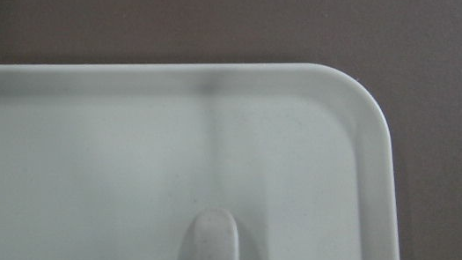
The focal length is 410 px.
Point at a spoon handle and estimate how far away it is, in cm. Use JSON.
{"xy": [206, 255], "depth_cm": 16.1}
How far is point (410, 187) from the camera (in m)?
0.175
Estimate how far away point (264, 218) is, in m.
0.169
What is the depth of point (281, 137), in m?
0.173
